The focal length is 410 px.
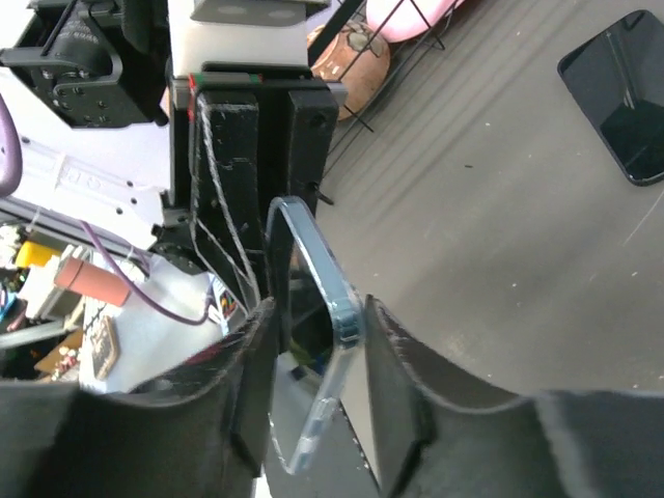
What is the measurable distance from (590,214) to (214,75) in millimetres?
280

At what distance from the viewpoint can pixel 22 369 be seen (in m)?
2.52

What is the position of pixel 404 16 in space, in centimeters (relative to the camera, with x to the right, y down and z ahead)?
(8.6, -28.3, 48.2)

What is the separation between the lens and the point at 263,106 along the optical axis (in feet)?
0.56

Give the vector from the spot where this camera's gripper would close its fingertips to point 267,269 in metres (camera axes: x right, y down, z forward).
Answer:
(-0.027, -0.012, 0.041)

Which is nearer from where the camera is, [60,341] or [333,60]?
[333,60]

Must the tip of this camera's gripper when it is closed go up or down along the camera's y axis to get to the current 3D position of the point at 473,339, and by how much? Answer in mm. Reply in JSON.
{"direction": "down", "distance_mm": 50}

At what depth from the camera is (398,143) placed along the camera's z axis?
47.4 centimetres

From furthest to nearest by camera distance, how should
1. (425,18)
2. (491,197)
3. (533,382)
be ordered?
1. (425,18)
2. (491,197)
3. (533,382)

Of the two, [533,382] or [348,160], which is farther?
[348,160]

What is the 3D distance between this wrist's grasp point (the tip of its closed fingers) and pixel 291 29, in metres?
0.11

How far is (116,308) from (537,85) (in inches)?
34.89

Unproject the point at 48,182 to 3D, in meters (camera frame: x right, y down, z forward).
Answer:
(-0.283, -0.070, 0.401)

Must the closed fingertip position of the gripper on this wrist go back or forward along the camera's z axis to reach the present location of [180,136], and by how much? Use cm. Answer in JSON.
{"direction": "forward", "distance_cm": 3.6}

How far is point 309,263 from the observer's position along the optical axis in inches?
5.76

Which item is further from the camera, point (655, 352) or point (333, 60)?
point (333, 60)

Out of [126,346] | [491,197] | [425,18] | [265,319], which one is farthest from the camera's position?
[126,346]

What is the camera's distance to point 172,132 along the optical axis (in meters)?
0.18

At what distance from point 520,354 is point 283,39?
10.32 inches

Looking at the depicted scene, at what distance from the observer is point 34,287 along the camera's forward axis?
1.23m

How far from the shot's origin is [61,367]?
2.22 m

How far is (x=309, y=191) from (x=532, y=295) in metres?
0.21

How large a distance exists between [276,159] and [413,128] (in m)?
0.32

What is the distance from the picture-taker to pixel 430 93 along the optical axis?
46.8cm

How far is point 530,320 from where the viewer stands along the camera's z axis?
0.30 m

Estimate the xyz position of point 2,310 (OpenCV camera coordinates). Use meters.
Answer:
(-1.740, 0.308, 2.123)

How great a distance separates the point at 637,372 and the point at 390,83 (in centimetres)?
42.0
